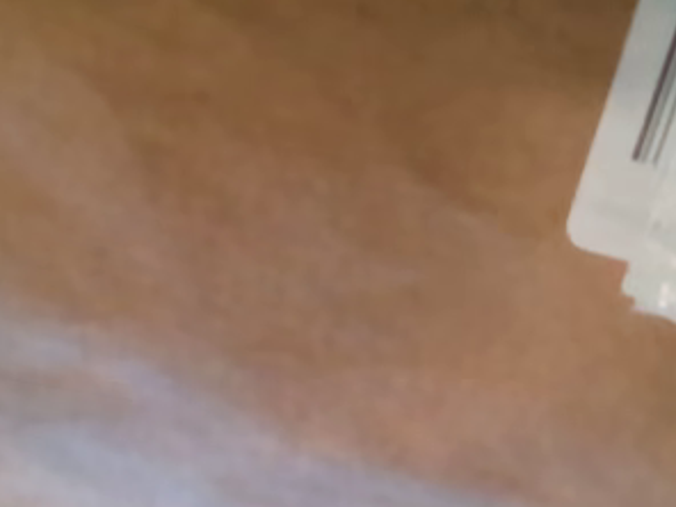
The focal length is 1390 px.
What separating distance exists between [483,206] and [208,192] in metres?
0.03

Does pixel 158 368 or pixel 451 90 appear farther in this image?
pixel 158 368

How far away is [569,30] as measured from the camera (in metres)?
0.16

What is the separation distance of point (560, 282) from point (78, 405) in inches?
3.15

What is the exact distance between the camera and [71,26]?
16.5cm

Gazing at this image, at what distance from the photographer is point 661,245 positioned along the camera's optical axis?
166mm

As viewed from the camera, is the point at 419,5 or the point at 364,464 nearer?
the point at 419,5

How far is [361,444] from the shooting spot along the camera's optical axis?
20.0 cm

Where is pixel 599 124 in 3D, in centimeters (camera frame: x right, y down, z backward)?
(2.9, -1.4, -16.0)

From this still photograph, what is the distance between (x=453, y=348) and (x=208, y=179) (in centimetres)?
3.8

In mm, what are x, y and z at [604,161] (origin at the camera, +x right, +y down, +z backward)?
(30, -10, -161)

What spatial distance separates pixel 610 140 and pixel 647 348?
0.03 meters

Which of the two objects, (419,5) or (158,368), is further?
(158,368)

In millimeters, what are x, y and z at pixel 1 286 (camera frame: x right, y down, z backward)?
(-47, 5, -192)

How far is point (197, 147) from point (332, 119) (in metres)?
0.02

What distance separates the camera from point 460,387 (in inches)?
7.28

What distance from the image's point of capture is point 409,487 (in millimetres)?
206

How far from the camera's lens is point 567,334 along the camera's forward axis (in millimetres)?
175

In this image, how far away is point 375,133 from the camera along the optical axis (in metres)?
0.16

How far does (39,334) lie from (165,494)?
0.04 metres

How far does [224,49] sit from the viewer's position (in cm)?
16.3
